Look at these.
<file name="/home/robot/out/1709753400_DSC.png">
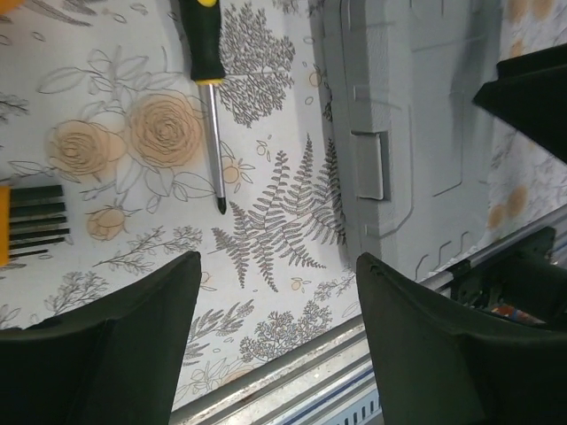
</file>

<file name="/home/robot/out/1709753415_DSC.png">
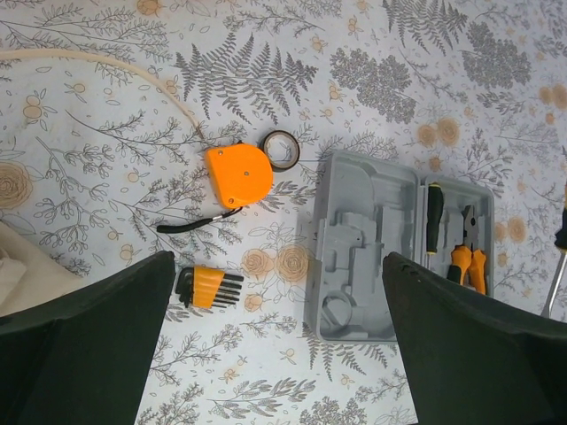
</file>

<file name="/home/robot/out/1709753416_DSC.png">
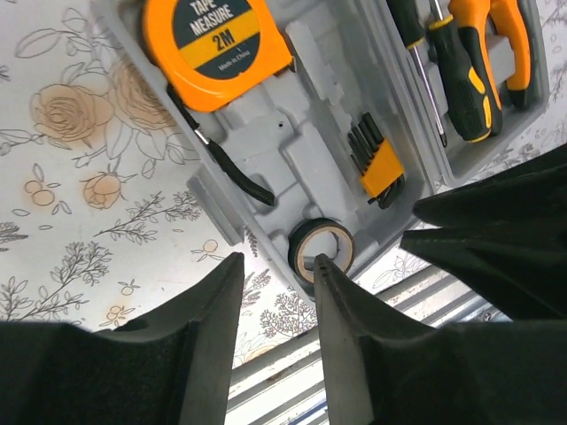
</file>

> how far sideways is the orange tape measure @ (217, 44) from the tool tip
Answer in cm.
Left 2.7 cm.
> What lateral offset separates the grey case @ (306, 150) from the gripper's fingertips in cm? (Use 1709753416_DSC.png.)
Right 1.6 cm.
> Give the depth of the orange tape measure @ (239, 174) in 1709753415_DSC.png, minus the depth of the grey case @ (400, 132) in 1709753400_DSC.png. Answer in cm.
12.6 cm.
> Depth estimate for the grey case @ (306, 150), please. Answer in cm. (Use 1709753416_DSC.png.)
19.7 cm.
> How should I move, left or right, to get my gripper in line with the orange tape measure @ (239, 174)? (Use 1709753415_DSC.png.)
Left.
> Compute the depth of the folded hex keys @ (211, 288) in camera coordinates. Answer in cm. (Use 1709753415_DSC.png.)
31.7 cm.
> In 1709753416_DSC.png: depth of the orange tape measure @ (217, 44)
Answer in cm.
15.6 cm.
